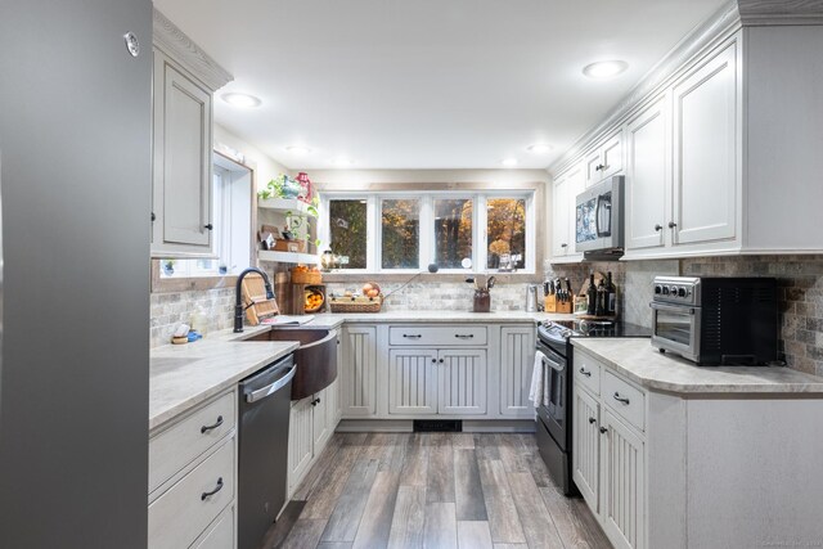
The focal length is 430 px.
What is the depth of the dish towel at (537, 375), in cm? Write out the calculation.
Opposite edges: (542, 352), (534, 407)
Physical size: about 38.3 cm
Apparent size = sqrt((542 - 534)^2 + (407 - 352)^2) = 56 px
Distance from the camera = focal length * physical size / apparent size = 430 * 38.3 / 56 = 294.1 cm
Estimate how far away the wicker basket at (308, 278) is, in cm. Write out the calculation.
Opposite edges: (291, 277), (322, 277)
Physical size: about 27.9 cm
Apparent size = 322 - 291 = 31 px
Distance from the camera = focal length * physical size / apparent size = 430 * 27.9 / 31 = 387.0 cm
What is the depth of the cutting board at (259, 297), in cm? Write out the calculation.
Opposite edges: (255, 272), (255, 325)
Physical size: about 37.7 cm
Apparent size = 325 - 272 = 53 px
Distance from the camera = focal length * physical size / apparent size = 430 * 37.7 / 53 = 305.9 cm
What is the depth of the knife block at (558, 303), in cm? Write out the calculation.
Opposite edges: (543, 303), (573, 305)
Physical size: about 26.2 cm
Apparent size = sqrt((573 - 543)^2 + (305 - 303)^2) = 30 px
Distance from the camera = focal length * physical size / apparent size = 430 * 26.2 / 30 = 375.5 cm
